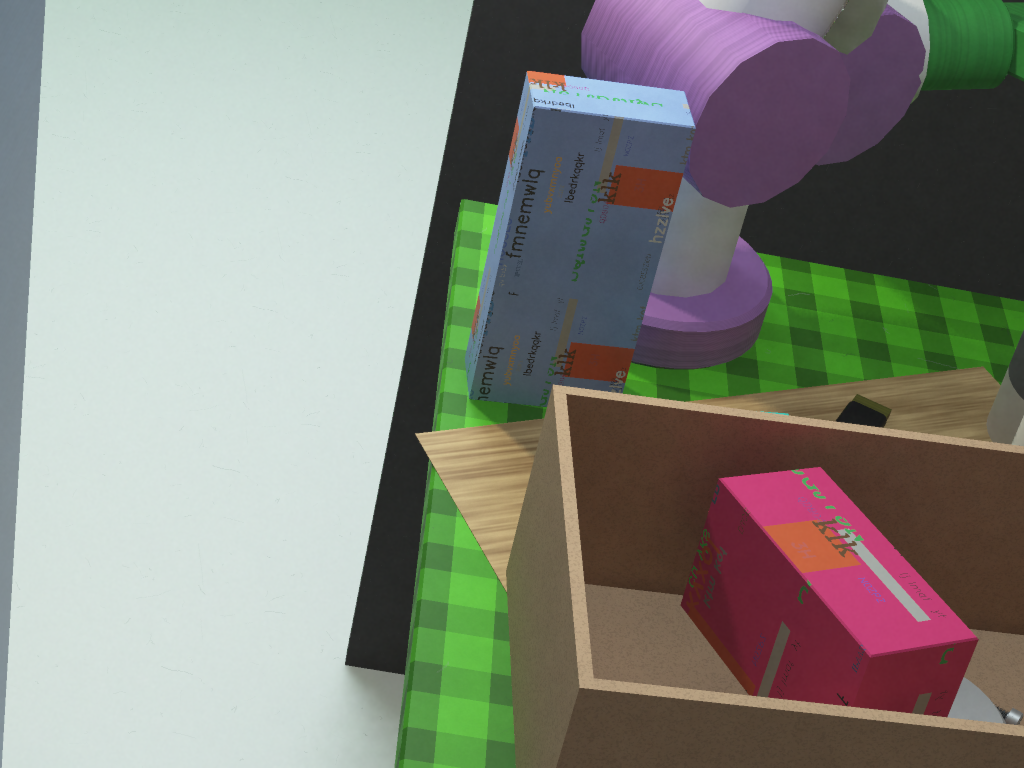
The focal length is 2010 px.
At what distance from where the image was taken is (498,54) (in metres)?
1.47

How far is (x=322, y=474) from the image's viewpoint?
6.725ft

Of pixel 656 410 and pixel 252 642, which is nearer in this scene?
pixel 656 410

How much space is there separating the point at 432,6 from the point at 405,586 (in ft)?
4.55

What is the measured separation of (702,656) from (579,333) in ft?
0.68

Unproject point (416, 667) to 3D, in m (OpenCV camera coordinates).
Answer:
(-0.045, 0.135, 0.956)

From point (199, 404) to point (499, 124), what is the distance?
2.334 ft

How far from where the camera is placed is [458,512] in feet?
3.45

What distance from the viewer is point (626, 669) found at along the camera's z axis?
38.45 inches

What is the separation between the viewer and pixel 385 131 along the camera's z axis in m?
2.63

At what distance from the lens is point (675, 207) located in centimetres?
115.9

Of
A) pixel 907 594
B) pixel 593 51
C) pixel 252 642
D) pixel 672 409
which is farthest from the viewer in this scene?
pixel 252 642

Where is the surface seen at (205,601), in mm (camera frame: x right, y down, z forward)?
(-286, 203, 1871)

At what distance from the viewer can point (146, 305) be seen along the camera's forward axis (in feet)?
7.30

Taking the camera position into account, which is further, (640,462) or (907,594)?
(640,462)

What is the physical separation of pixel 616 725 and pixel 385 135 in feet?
6.20

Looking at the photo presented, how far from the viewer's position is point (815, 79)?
43.74 inches

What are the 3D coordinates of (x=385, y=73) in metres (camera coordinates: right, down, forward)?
(-0.174, -0.427, 2.762)

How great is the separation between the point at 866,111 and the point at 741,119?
0.20 m

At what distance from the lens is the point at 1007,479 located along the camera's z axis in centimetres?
99.0

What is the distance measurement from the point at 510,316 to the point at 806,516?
0.25 m

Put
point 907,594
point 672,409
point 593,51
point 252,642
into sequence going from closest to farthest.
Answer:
point 907,594 < point 672,409 < point 593,51 < point 252,642
